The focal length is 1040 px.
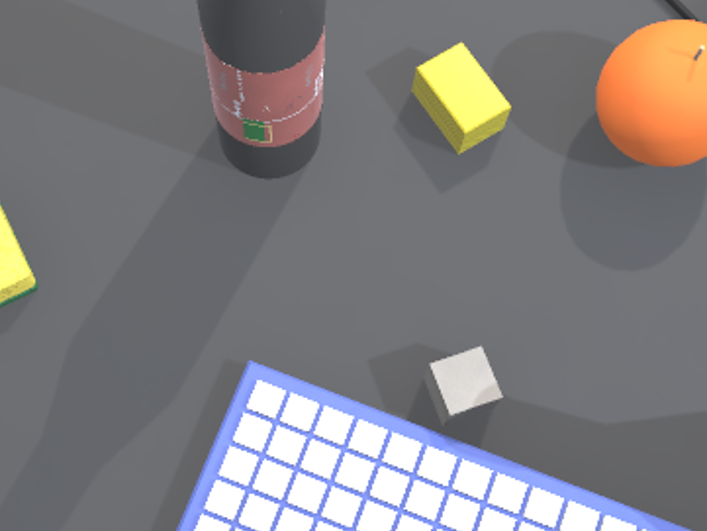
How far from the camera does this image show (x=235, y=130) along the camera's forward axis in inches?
21.96

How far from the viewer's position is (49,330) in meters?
0.57

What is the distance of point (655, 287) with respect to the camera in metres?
0.59

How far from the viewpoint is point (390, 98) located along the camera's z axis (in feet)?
2.05

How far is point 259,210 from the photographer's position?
597 mm

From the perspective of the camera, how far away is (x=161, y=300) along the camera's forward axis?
575 mm

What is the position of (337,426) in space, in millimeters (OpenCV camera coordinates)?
(-8, 84, 538)

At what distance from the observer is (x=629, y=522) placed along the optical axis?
1.743 feet

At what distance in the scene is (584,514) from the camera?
20.81 inches

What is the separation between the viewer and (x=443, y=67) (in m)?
0.60
